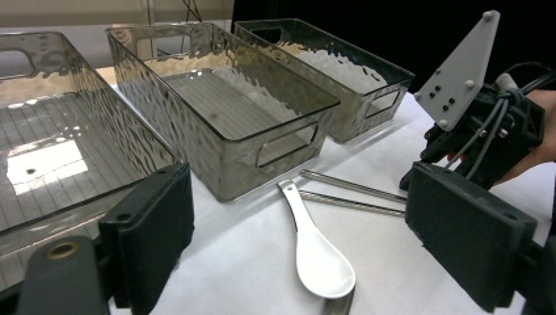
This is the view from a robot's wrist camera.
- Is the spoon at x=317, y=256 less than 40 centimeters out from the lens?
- Yes.
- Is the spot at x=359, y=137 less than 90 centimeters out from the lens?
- Yes.
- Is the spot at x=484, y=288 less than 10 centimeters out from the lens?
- Yes.
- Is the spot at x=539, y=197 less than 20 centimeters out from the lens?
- No.
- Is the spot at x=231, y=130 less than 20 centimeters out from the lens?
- No.
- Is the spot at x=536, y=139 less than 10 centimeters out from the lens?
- No.
